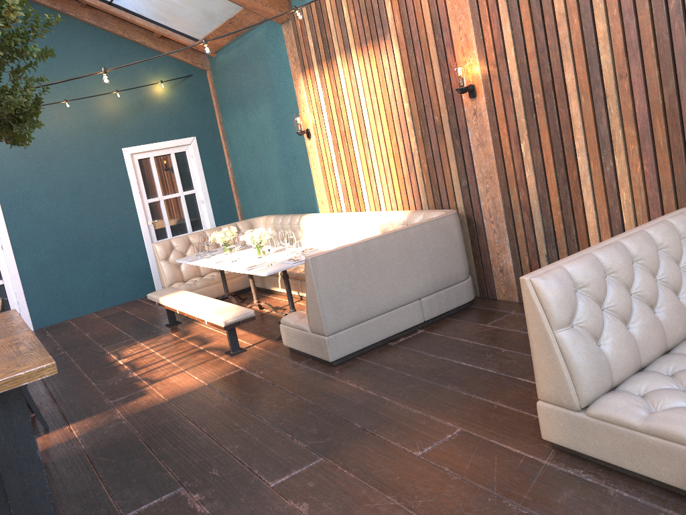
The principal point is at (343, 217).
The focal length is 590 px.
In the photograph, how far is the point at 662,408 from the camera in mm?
2454

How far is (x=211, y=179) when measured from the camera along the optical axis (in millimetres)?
9423

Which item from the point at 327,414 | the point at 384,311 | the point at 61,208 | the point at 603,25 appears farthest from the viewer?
the point at 61,208

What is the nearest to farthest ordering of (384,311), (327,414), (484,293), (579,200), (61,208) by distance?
1. (327,414)
2. (579,200)
3. (384,311)
4. (484,293)
5. (61,208)

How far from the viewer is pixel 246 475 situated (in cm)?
315

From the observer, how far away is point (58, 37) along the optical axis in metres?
8.23

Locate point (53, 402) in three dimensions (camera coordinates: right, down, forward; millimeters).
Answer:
(-2410, 1539, 4930)

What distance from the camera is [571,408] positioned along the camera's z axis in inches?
105

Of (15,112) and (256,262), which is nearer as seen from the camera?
(15,112)

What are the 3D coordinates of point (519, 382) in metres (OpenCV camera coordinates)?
(1.07, 1.00, 3.60)

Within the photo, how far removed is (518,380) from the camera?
11.9 ft

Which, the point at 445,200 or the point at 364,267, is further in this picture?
the point at 445,200

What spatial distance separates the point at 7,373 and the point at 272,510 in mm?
1333

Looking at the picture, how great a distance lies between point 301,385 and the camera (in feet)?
13.9

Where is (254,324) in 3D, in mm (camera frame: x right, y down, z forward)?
(-904, 1101, 6081)

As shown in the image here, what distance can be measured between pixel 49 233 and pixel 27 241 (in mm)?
278

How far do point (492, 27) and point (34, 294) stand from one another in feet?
22.4

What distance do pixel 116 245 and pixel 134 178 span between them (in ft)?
3.34

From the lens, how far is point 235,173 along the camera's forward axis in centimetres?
950

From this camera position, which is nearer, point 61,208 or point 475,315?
point 475,315

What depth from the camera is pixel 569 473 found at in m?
2.62

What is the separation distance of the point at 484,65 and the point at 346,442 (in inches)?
123

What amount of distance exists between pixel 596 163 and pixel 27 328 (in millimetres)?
3745
